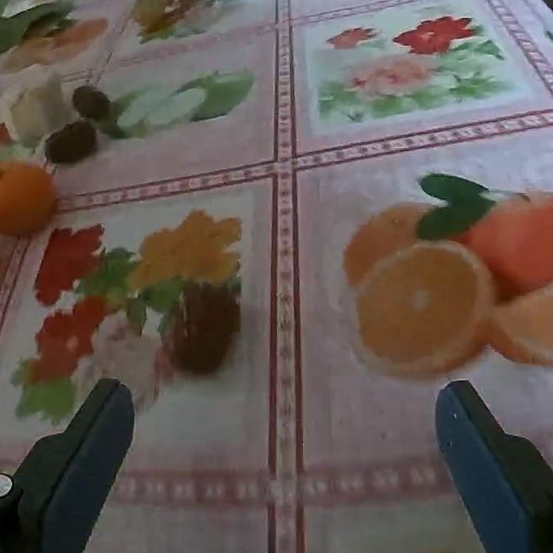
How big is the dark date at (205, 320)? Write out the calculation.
Actual size ≈ 3.2 cm
Endpoints: (186, 373), (219, 285)
Size in the image = √((219 − 186)² + (373 − 285)²) = 94 px
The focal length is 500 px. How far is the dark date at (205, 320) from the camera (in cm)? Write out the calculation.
Distance = focal length × actual size ÷ size in the image = 500 × 3.2 ÷ 94 = 17.0 cm
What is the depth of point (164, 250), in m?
0.188
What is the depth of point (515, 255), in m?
0.147
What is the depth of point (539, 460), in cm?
7.8
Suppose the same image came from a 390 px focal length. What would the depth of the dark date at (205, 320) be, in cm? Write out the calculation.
Distance = focal length × actual size ÷ size in the image = 390 × 3.2 ÷ 94 = 13.3 cm
